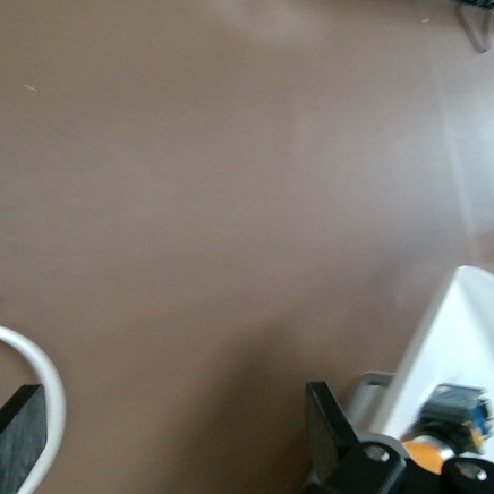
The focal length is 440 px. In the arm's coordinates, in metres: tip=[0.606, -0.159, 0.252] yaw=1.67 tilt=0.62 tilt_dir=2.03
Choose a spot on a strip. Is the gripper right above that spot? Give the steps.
Strip: at (25, 354)
Where the gripper would land: (27, 332)
Offset right in the image ≈ -0.004 m
Offset up in the image ≈ -0.017 m
Image right, in the arm's axes = (cos(yaw), sin(yaw)) = (cos(1.67), sin(1.67)) = (-0.099, 0.995)
Image up, in the arm's axes = (-sin(yaw), cos(yaw)) = (-0.995, -0.099)
Move = offset right × image right + offset up × image up = -0.004 × (-0.099, 0.995) + (-0.017) × (-0.995, -0.099) = (0.017, -0.002) m
Goal = tip + move = (0.606, -0.159) + (0.017, -0.002) = (0.623, -0.161) m
Length of the move = √(0.017² + (-0.002)²) = 0.017 m
Lined up (within 0.02 m)? 0.017 < 0.02, so yes
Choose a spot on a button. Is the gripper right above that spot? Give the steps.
Button: at (451, 420)
Where the gripper would land: (27, 332)
Offset right in the image ≈ 0.332 m
Offset up in the image ≈ -0.090 m
Image right, in the arm's axes = (cos(yaw), sin(yaw)) = (cos(1.67), sin(1.67)) = (-0.099, 0.995)
Image up, in the arm's axes = (-sin(yaw), cos(yaw)) = (-0.995, -0.099)
Move = offset right × image right + offset up × image up = 0.332 × (-0.099, 0.995) + (-0.090) × (-0.995, -0.099) = (0.057, 0.339) m
Goal = tip + move = (0.606, -0.159) + (0.057, 0.339) = (0.663, 0.180) m
Length of the move = √(0.057² + 0.339²) = 0.344 m
Lined up (within 0.02 m)? 0.344 ≥ 0.02, so no
